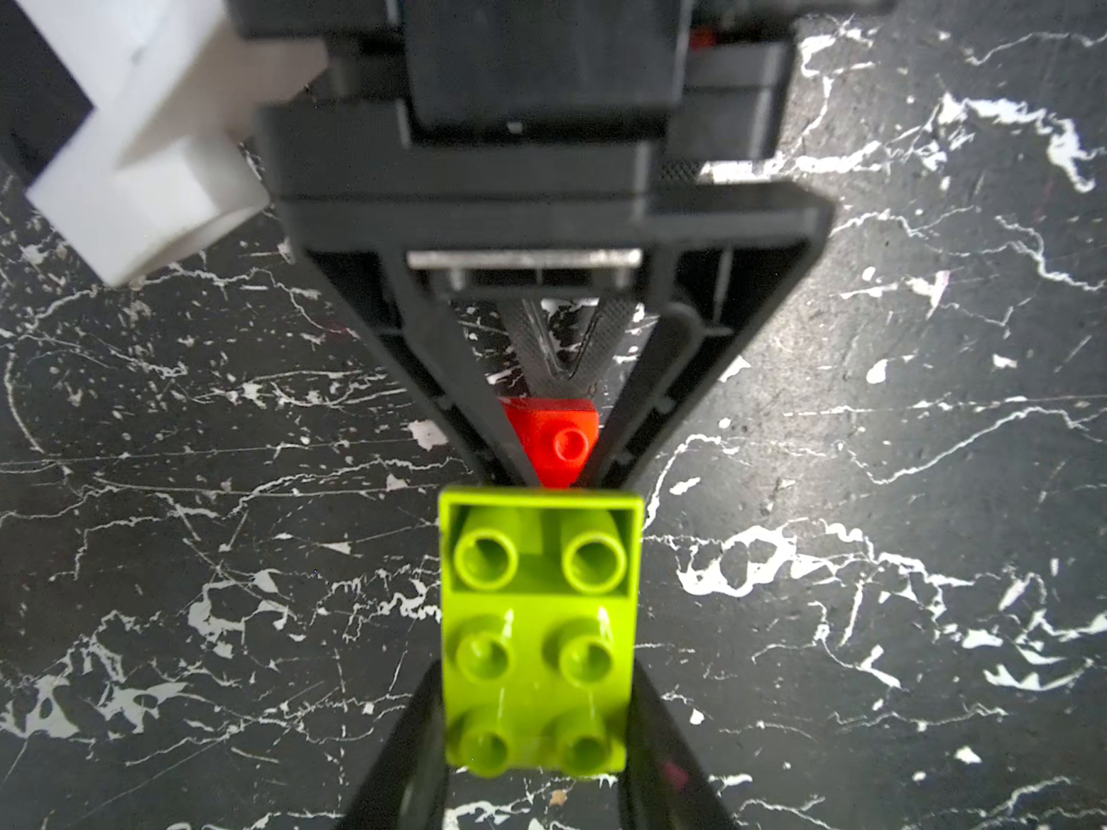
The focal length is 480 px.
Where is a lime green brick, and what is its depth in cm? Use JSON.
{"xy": [536, 552], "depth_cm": 8.6}
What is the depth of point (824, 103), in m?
0.148
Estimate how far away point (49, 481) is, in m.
0.176
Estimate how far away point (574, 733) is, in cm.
7.9
